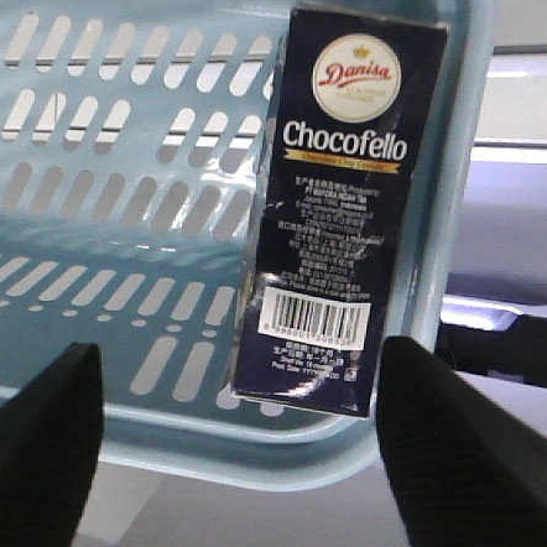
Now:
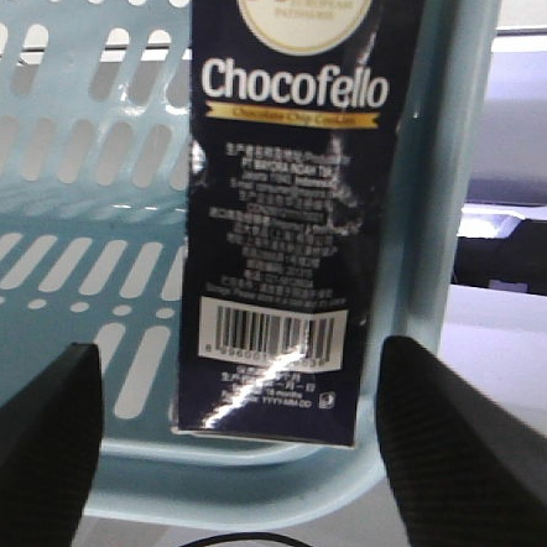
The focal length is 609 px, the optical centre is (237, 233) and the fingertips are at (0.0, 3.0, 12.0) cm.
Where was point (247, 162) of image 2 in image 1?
[309, 190]
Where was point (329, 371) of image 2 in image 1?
[354, 350]
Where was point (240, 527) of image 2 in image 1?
[273, 484]
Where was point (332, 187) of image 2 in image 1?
[366, 210]
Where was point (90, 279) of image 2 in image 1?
[146, 304]
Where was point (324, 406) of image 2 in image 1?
[349, 379]
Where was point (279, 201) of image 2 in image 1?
[328, 218]
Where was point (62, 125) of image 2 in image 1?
[131, 181]
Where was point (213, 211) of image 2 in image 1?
[281, 223]
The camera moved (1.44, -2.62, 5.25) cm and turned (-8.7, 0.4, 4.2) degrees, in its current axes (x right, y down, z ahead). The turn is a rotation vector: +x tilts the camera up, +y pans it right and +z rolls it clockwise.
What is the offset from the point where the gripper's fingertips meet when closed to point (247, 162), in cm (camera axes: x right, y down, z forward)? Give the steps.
Match in image 1: (309, 190)
Lens distortion: small
Corrected for the turn = (309, 190) rotated by (8.7, -0.4, -4.2) degrees = (299, 90)
Parallax in y = 90 - 162 = -72 px
Pixels from centre = 90 - 233 = -143 px
Depth = (focal length × move down - pixels from centre × move ahead) / parallax = (609 × (-2.62) - (-143) × 5.25) / (-72) = (-1595.58 - (-750.75)) / (-72) = -844.83 / (-72) = 11.7 cm
Right of the camera = (x - centre x) × depth / focal length = (247 - 237) × 11.7 / 609 = 0.2 cm
Down from the camera = (y - centre y) × depth / focal length = (162 - 233) × 11.7 / 609 = -1.4 cm
From the fingertips = (right, down, depth) - fingertips = (0.2, -1.4, 11.7) - (0.0, 3.0, 12.0) = (0.2, -4.4, -0.3) cm
Is that point where the fingertips would close? no
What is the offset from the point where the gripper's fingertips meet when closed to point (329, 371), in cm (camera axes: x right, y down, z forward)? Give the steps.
Match in image 1: (354, 350)
Lens distortion: small
Corrected for the turn = (354, 350) rotated by (8.7, -0.4, -4.2) degrees = (352, 248)
Parallax in y = 248 - 371 = -123 px
Pixels from centre = 248 - 233 = 15 px
Depth = (focal length × move down - pixels from centre × move ahead) / parallax = (609 × (-2.62) - 15 × 5.25) / (-123) = (-1595.58 - 78.75) / (-123) = -1674.33 / (-123) = 13.6 cm
Right of the camera = (x - centre x) × depth / focal length = (329 - 237) × 13.6 / 609 = 2.1 cm
Down from the camera = (y - centre y) × depth / focal length = (371 - 233) × 13.6 / 609 = 3.1 cm
From the fingertips = (right, down, depth) - fingertips = (2.1, 3.1, 13.6) - (0.0, 3.0, 12.0) = (2.1, 0.1, 1.6) cm
Is that point where the fingertips would close? maybe
